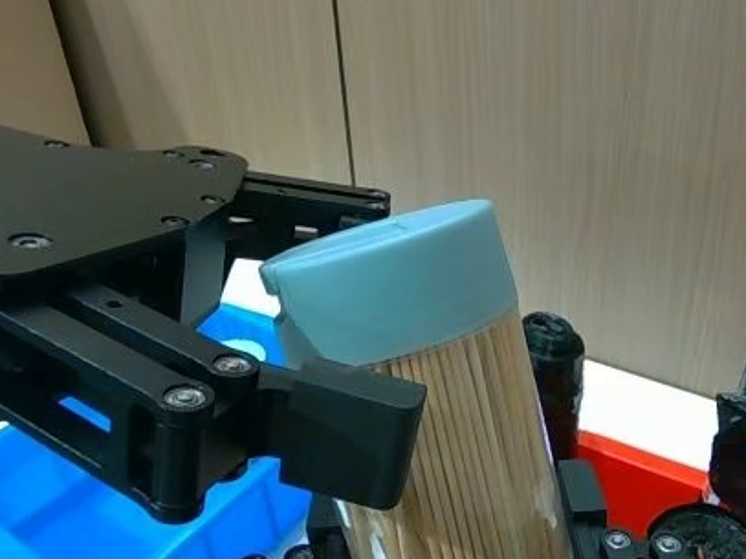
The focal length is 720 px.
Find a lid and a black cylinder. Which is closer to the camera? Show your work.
Lid: at (382, 290), depth ≈ 12.0 cm
Black cylinder: at (554, 341), depth ≈ 37.9 cm
Depths: 12.0 < 37.9
Closer to the camera: lid
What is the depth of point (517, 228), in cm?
61.0
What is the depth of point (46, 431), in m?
0.102
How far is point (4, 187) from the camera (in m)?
0.130
